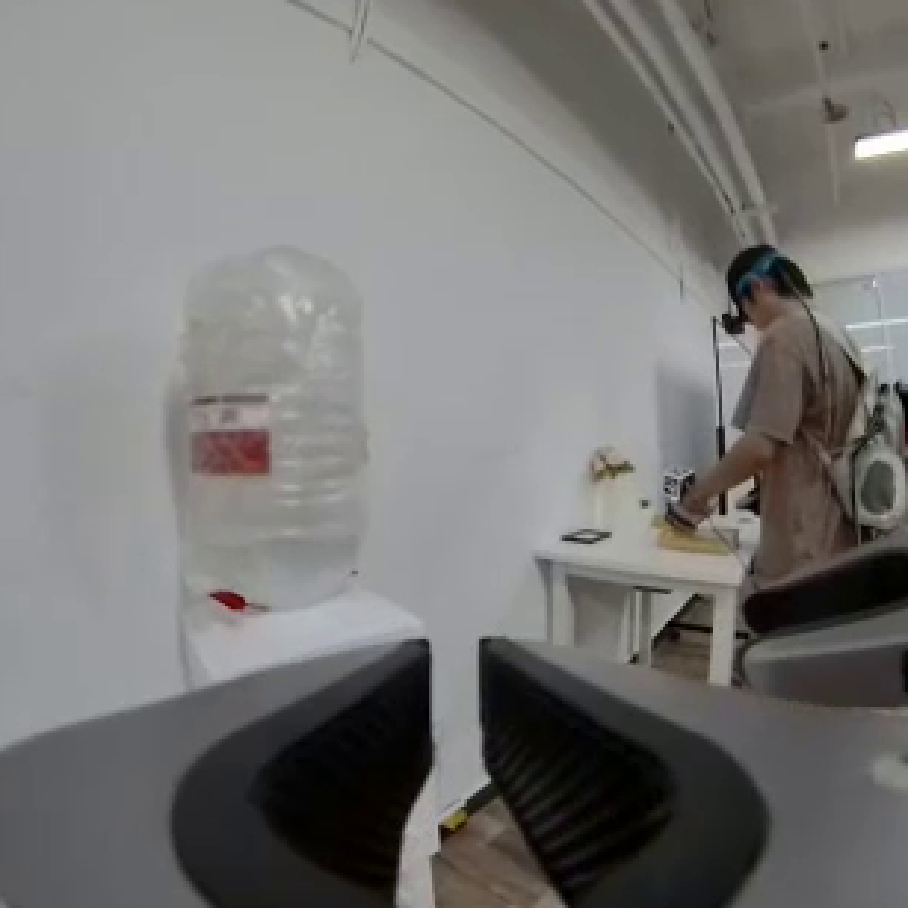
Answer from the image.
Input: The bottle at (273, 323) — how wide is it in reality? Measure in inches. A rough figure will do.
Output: 9 inches
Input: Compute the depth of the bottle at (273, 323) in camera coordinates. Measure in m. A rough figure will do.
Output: 0.52 meters
